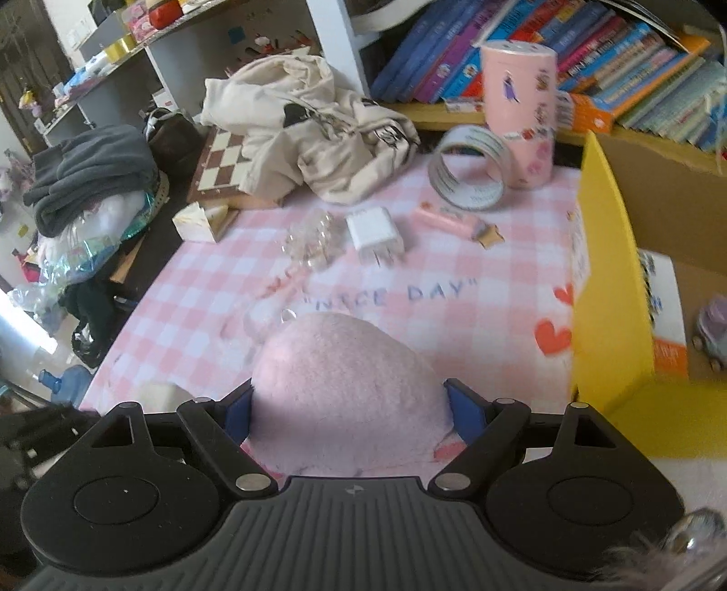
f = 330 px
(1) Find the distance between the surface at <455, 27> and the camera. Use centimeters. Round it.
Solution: 33 cm
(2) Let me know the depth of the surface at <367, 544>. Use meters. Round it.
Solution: 0.04 m
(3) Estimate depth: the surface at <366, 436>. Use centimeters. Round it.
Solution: 11 cm
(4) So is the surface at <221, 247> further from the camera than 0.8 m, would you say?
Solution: No
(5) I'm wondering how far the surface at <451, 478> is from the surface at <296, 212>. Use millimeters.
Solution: 391 mm
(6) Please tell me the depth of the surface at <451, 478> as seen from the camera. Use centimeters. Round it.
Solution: 6 cm
